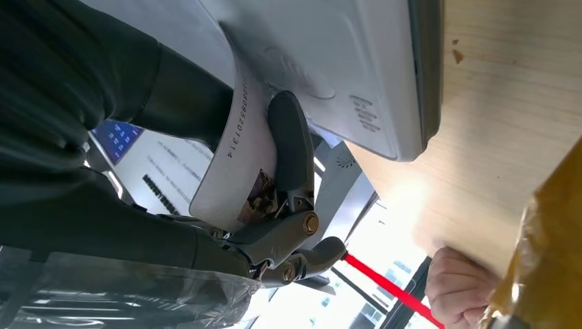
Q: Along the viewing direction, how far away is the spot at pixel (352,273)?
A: 379.9 centimetres
